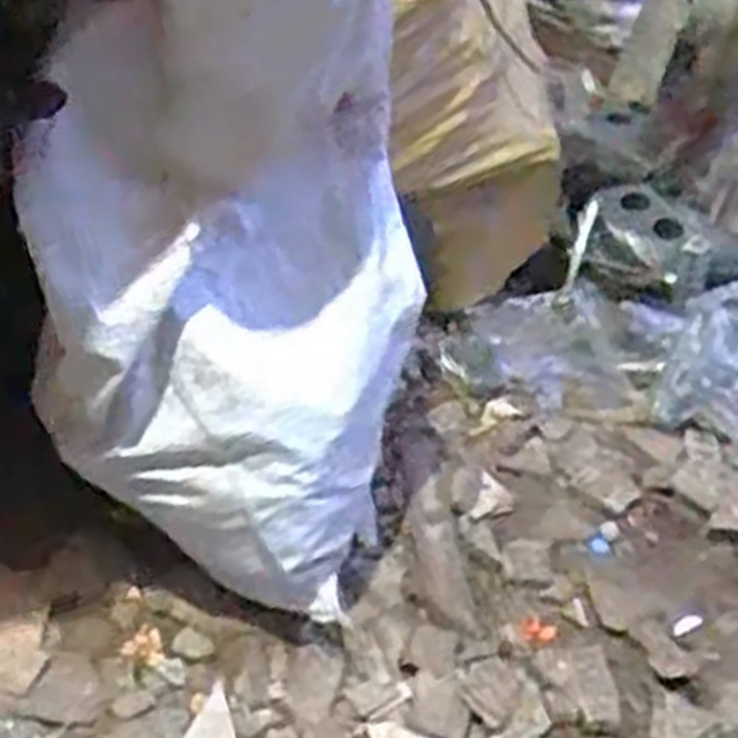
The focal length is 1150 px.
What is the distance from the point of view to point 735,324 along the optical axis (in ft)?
4.320

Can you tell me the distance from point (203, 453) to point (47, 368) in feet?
0.461

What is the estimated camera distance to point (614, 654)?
1025 millimetres

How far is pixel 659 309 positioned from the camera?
1.323 meters

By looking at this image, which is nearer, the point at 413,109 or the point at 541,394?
the point at 413,109

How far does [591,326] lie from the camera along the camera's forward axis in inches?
51.39

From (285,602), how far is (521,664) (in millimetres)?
210

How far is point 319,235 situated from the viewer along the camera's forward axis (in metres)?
0.951

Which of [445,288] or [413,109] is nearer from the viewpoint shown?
[413,109]

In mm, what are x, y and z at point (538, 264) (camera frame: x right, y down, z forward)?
(199, -125, 1393)

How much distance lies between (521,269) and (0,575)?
713 millimetres

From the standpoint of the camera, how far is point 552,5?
1879mm

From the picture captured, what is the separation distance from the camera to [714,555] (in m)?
1.143

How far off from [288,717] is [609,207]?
0.751m

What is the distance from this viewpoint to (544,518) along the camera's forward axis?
1129mm

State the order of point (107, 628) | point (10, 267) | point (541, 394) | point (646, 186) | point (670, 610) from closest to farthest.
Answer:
1. point (10, 267)
2. point (107, 628)
3. point (670, 610)
4. point (541, 394)
5. point (646, 186)

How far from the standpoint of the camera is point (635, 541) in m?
1.133

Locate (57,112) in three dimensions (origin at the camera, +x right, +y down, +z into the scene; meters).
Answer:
(-0.224, -0.185, 0.808)

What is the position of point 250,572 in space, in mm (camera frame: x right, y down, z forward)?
(-96, 163, 927)

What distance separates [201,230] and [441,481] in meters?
0.374

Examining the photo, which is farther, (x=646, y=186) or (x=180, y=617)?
(x=646, y=186)

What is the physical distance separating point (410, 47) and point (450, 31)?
0.221 ft

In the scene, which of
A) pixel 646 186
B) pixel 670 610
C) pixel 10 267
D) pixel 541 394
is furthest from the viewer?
pixel 646 186
